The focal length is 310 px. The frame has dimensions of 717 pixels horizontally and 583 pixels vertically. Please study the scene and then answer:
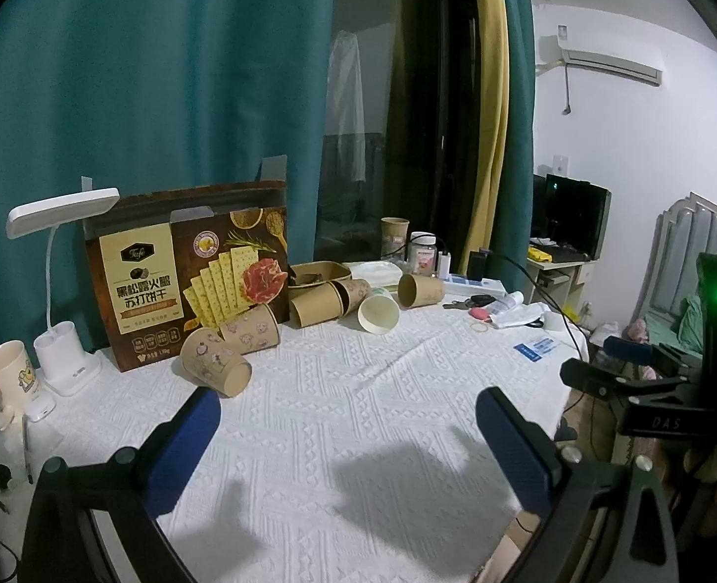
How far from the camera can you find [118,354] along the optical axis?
357 millimetres

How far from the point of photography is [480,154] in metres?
1.025

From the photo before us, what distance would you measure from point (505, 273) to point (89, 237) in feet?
4.340

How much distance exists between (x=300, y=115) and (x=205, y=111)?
18.5 cm

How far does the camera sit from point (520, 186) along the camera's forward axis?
1042mm

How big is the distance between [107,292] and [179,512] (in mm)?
314

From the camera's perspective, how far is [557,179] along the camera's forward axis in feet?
5.273

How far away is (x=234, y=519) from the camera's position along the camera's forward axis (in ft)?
0.679

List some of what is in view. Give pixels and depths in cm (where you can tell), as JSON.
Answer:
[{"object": "mug", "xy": [7, 379]}, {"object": "white tablecloth", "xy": [331, 439], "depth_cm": 32.2}, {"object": "cracker box", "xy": [187, 275], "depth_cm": 40.9}, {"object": "patterned brown cup", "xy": [215, 369], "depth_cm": 34.7}, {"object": "white desk lamp", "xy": [61, 340]}]

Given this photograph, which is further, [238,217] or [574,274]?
[574,274]

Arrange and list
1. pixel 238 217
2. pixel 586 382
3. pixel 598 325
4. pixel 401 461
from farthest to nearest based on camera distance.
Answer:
pixel 598 325 > pixel 238 217 > pixel 401 461 > pixel 586 382

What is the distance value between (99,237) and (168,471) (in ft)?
1.307

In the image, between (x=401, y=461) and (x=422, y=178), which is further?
(x=422, y=178)

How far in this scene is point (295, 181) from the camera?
0.577m

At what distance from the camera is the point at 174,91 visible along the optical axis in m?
0.371

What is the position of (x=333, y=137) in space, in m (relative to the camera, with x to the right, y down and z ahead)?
(-0.120, -0.771, 1.383)

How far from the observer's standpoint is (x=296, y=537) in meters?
0.202

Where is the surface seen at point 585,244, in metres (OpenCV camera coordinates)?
(1.430, -0.303, 1.509)
